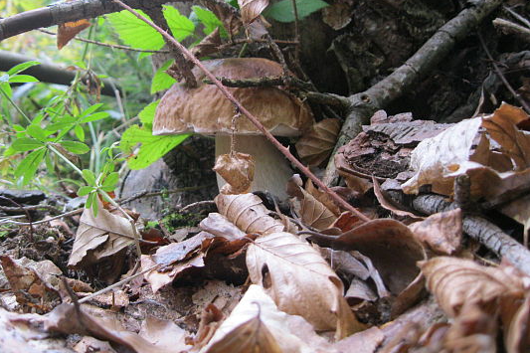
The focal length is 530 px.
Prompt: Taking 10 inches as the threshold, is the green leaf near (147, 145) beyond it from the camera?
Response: yes

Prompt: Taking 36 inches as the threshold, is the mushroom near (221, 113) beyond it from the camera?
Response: no

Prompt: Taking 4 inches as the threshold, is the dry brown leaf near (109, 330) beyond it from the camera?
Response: yes

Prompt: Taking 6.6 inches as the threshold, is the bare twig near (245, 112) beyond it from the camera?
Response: yes

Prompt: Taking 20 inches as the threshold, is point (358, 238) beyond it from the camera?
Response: no

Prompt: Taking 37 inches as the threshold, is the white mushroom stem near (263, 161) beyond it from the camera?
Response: no

